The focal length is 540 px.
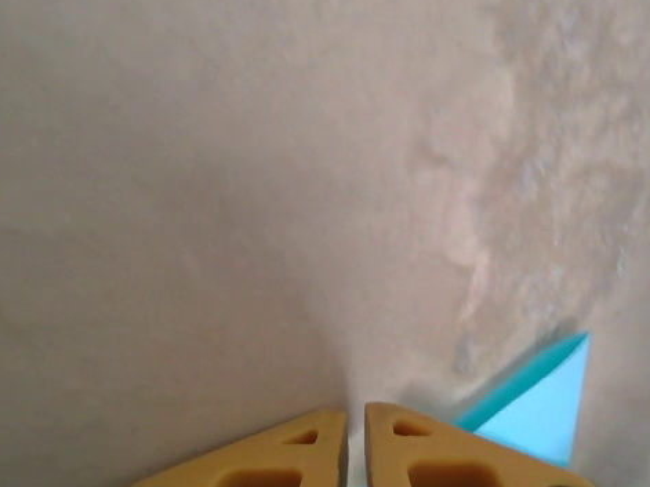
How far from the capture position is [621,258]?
15.2 centimetres

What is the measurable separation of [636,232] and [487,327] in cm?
7.1

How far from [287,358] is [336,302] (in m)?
0.011

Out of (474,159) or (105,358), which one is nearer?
(105,358)

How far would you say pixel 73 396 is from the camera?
0.209 feet

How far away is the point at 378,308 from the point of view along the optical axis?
9.3 centimetres

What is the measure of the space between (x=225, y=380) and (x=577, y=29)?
0.095 m

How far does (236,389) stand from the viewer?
7.8cm

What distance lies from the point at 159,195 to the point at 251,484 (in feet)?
0.133

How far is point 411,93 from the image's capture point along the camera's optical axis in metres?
0.083

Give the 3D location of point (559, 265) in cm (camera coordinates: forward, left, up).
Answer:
(12.9, -5.7, -0.5)

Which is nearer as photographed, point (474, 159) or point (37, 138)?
point (37, 138)

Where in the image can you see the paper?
(538,407)

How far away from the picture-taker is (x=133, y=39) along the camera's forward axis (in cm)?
5.7

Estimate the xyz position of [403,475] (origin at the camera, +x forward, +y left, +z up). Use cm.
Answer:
(6.7, -1.0, -2.9)

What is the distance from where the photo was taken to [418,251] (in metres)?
0.095

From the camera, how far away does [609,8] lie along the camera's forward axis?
0.111m

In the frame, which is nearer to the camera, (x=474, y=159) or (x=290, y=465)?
(x=290, y=465)
